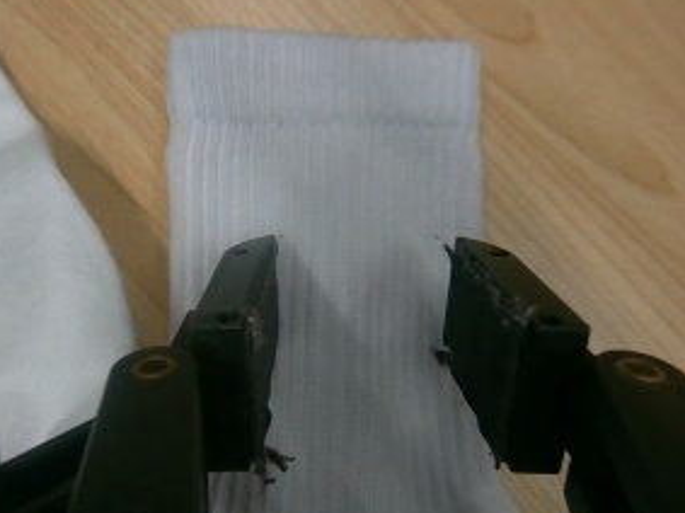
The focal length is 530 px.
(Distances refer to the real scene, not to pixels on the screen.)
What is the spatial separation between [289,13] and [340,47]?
1.5 cm

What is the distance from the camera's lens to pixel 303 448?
0.093m

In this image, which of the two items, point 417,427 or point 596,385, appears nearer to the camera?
point 596,385

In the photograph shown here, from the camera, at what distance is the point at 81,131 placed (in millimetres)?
114

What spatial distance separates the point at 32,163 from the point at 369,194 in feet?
0.210

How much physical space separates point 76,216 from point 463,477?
0.085 m

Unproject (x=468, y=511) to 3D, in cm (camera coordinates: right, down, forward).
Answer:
(2.3, 4.6, 9.6)

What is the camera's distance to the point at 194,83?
0.118 metres

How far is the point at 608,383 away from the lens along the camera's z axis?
6.7cm

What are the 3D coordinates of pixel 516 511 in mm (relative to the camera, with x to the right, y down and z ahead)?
(32, 47, 98)

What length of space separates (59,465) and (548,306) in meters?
0.067

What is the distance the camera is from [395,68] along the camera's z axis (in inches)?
4.81

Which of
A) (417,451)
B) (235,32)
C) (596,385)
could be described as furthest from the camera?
(235,32)

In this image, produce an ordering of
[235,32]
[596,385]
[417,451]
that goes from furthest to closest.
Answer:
[235,32]
[417,451]
[596,385]

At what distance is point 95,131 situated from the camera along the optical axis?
0.375 ft

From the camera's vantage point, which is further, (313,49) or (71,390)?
(313,49)

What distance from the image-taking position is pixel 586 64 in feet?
0.448

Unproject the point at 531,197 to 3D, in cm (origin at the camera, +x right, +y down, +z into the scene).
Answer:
(4.5, -1.4, 12.9)

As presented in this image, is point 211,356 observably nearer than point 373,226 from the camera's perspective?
Yes

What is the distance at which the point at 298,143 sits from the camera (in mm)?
102

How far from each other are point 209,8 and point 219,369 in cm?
9.2

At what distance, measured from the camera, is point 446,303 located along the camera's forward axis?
10.0 cm
